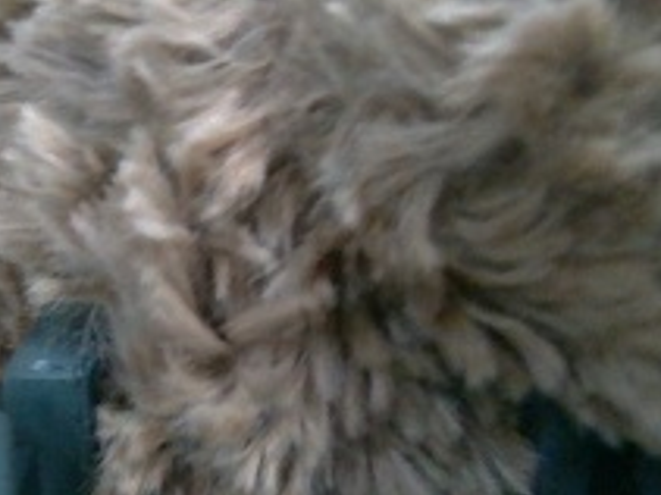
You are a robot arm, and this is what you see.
Q: Less than 4 cm from the camera: is that where the surface at (487, 393) is? (yes/no)
A: no
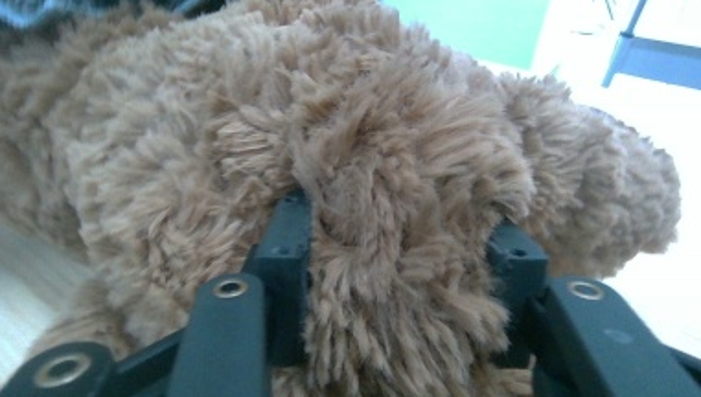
Q: Less than 20 cm from the camera: is that where the surface at (407, 131) is? (yes/no)
A: yes
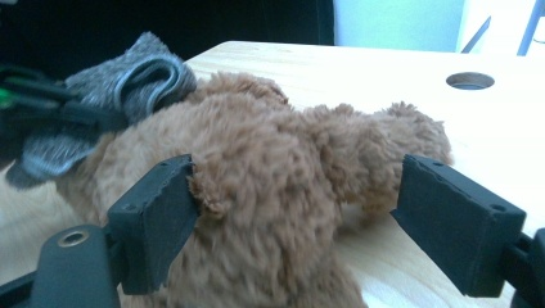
Q: Less than 10 cm from the camera: is that where the surface at (517, 256) is? (yes/no)
A: yes
